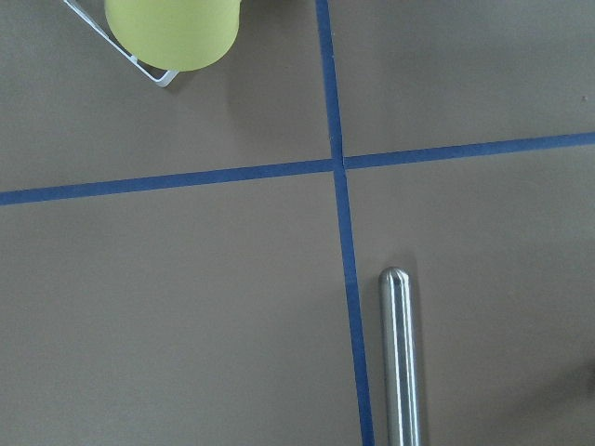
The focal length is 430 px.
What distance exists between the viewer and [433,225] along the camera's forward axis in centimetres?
34.0

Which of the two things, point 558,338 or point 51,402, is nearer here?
point 51,402

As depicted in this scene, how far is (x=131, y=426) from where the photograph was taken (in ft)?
1.078

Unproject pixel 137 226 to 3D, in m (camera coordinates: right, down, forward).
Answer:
(-0.121, 0.001, 0.327)

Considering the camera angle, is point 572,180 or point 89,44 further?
point 572,180

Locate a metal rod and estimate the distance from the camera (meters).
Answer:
[402,362], 0.330 meters

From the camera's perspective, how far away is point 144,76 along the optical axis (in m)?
0.325

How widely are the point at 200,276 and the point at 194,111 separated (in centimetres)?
12.5

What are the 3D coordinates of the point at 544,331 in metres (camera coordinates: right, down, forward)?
(0.198, 0.085, 0.347)

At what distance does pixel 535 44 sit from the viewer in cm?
34.3

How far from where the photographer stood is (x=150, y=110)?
0.326 meters

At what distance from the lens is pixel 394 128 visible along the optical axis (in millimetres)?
337

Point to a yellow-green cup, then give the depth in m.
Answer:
[172, 32], 0.223 m

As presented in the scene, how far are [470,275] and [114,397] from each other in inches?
11.44

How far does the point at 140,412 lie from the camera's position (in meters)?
0.329

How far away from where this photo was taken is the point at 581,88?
34.5 cm

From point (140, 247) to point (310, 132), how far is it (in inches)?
6.16

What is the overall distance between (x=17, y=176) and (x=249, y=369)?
0.744 ft
